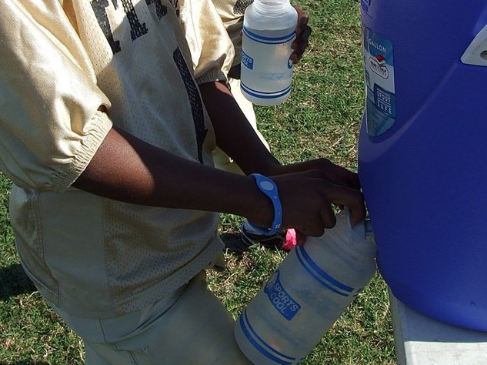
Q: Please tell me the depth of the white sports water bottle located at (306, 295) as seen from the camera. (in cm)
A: 174.1 centimetres
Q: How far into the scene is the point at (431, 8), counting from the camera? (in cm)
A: 150.1 centimetres
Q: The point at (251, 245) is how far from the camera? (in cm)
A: 288.5 centimetres
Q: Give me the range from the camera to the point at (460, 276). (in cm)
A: 155.8 centimetres
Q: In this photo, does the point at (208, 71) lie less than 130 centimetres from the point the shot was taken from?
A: no
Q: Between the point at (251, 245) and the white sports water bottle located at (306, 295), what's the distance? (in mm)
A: 1150 millimetres
